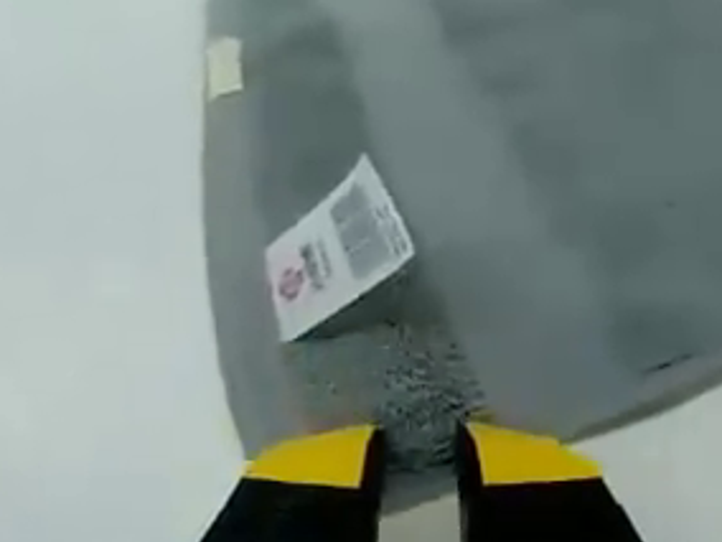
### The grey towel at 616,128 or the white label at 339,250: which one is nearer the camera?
white label

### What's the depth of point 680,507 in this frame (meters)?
0.113

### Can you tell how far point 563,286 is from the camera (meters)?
0.155

